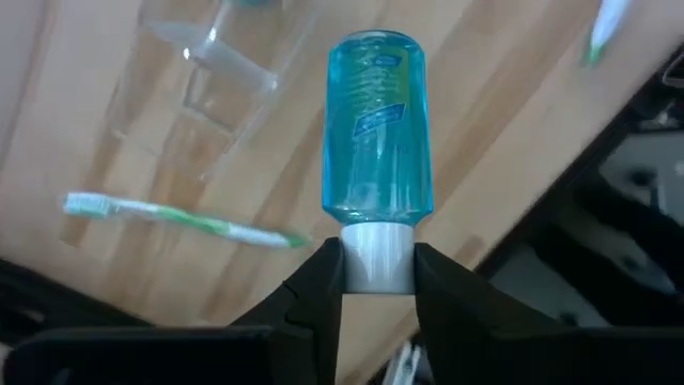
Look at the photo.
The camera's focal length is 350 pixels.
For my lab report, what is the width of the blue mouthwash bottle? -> 0.033 m
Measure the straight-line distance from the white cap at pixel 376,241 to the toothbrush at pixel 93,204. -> 0.265 m
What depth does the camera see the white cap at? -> 0.099 m
